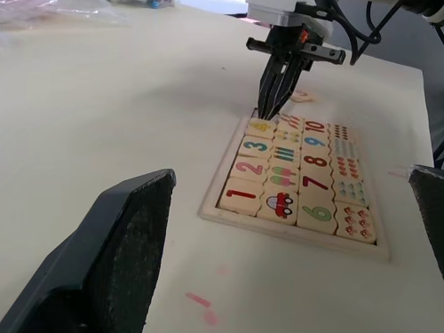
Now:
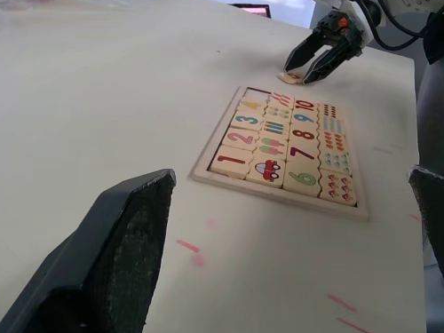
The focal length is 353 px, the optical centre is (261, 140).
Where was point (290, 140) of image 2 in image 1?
[302, 168]
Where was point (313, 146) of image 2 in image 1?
[326, 174]
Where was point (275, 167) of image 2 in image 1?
[288, 201]
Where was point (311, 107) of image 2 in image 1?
[321, 128]
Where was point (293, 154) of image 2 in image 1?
[306, 184]
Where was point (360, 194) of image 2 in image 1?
[378, 229]
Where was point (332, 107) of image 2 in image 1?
[343, 127]
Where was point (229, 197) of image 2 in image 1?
[240, 239]
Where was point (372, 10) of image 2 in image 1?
moved
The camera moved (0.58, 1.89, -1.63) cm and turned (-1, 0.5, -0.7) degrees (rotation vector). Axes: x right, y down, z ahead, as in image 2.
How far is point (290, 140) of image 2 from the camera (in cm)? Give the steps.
Same point in image 1: (302, 168)
Lens distortion: small
Without the rotation = (302, 168) rotated by (1, -0.5, 0.7) degrees = (299, 162)
Parallax in y = 162 - 140 = 22 px
Pixels from centre = 162 - 140 = 22 px
Depth = (focal length × move down - pixels from centre × move ahead) / parallax = (353 × 1.89 - 22 × (-1.63)) / 22 = (667.17 - (-35.86)) / 22 = 703.03 / 22 = 32.0 cm
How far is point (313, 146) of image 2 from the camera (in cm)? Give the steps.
Same point in image 1: (326, 174)
Lens distortion: small
Without the rotation = (326, 174) rotated by (1, -0.5, 0.7) degrees = (322, 169)
Parallax in y = 169 - 146 = 23 px
Pixels from centre = 169 - 140 = 29 px
Depth = (focal length × move down - pixels from centre × move ahead) / parallax = (353 × 1.89 - 29 × (-1.63)) / 23 = (667.17 - (-47.27)) / 23 = 714.44 / 23 = 31.1 cm
